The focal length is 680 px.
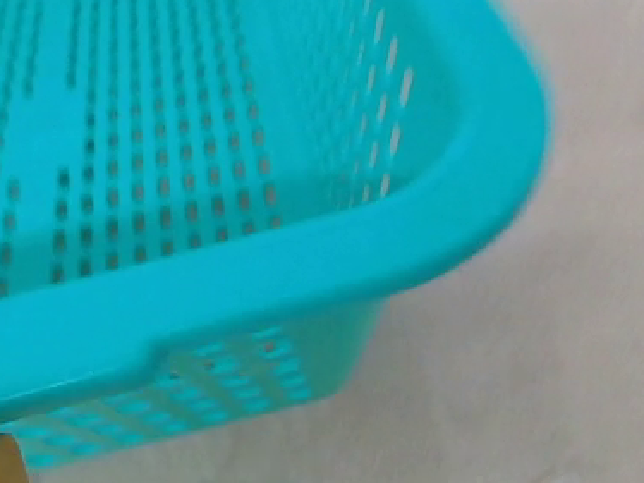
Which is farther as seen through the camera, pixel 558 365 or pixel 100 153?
pixel 100 153

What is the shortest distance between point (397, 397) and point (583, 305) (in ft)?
0.231

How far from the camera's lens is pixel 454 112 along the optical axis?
0.134 metres

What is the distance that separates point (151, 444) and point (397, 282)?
13.7cm

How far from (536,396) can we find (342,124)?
106 millimetres

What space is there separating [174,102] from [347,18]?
11.0cm

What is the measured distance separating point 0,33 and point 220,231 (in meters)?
0.166

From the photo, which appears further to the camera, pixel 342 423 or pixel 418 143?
pixel 342 423

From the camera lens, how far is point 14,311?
104 mm

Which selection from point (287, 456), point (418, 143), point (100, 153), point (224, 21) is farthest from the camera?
point (224, 21)

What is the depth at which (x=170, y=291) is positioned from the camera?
0.105m

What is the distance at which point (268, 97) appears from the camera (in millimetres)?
282

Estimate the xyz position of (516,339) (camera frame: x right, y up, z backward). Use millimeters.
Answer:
(64, -32, -220)

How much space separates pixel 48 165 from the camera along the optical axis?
0.276 meters

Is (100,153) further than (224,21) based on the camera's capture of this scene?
No

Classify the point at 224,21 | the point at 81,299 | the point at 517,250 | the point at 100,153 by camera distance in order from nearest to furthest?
the point at 81,299, the point at 517,250, the point at 100,153, the point at 224,21

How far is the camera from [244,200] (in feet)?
0.844

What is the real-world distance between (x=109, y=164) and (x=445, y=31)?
17.3 cm

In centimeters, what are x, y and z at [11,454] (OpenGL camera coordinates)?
(-4.3, -2.9, -9.5)

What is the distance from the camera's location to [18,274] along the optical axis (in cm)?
24.9

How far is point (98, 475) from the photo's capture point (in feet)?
0.696

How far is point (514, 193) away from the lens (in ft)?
0.381

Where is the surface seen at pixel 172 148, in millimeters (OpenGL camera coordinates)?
(-59, 37, -273)
